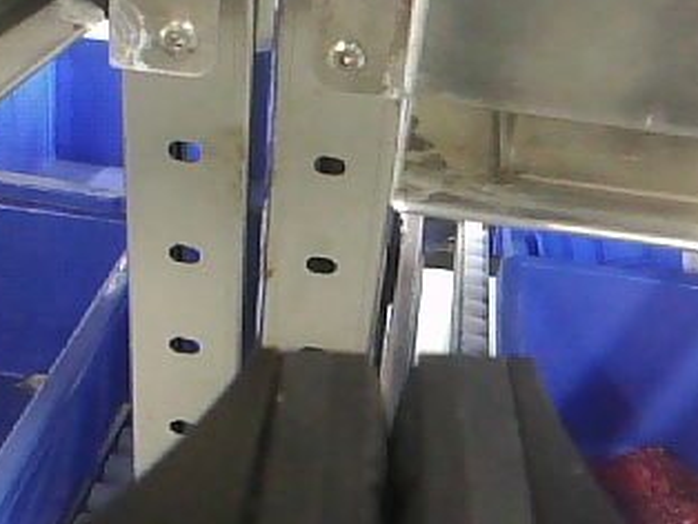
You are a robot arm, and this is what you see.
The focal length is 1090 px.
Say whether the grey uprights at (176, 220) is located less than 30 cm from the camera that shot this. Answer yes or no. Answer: no
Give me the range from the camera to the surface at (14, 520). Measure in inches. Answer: It's 24.5 in away.
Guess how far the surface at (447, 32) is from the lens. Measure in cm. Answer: It's 24.6 cm away.
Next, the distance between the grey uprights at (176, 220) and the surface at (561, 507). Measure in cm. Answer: About 35.8 cm apart.
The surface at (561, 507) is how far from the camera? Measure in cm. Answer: The depth is 9.1 cm.
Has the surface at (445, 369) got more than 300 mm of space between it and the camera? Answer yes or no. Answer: no
